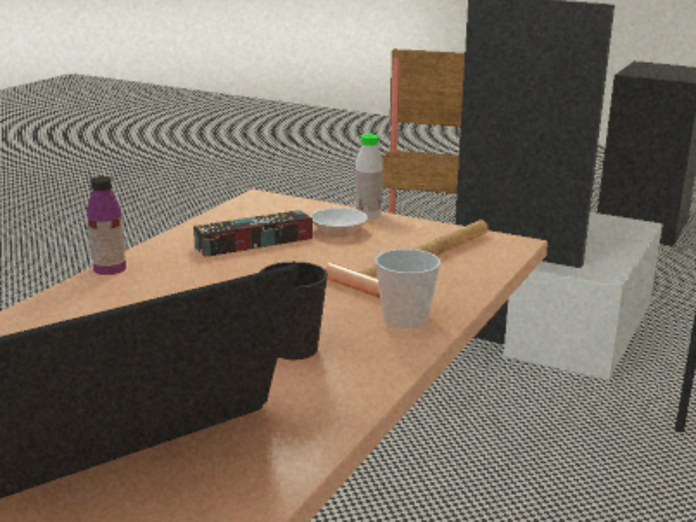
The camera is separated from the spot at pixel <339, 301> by 139 cm.
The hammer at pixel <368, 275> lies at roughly 141 cm from the camera.
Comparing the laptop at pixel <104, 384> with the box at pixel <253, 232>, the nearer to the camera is the laptop.
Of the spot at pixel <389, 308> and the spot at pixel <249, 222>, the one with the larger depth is the spot at pixel <249, 222>.
